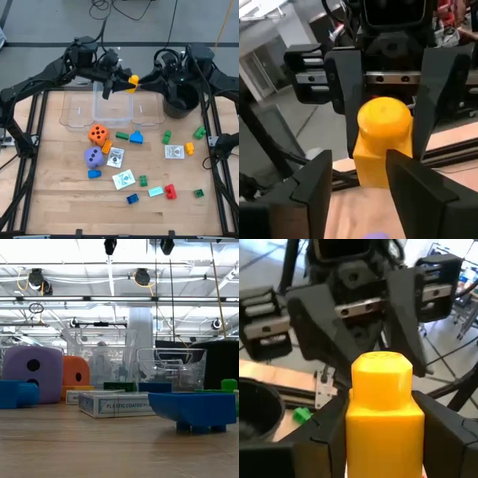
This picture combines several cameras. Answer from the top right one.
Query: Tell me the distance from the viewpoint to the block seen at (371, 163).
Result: Approx. 11.4 cm
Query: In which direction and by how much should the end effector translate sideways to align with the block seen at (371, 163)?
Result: 0.7 cm right
